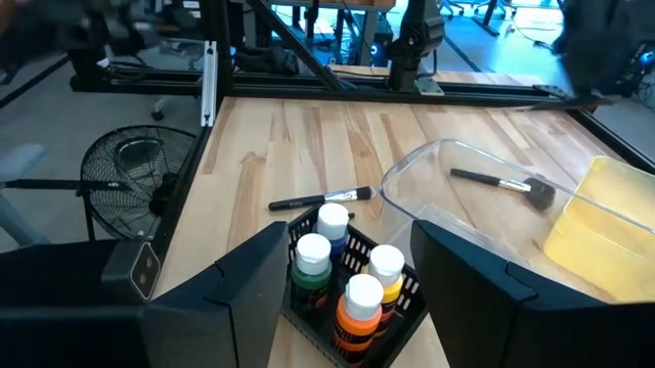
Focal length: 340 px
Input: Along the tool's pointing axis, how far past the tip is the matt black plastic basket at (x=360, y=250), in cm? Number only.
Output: 20.4
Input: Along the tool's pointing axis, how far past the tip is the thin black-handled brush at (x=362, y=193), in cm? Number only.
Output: 32.9
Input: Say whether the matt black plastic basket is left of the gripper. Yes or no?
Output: no
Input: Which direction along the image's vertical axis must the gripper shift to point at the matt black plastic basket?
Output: down
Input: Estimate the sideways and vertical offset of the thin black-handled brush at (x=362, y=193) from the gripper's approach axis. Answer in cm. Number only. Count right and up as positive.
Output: [3.8, -11.9]
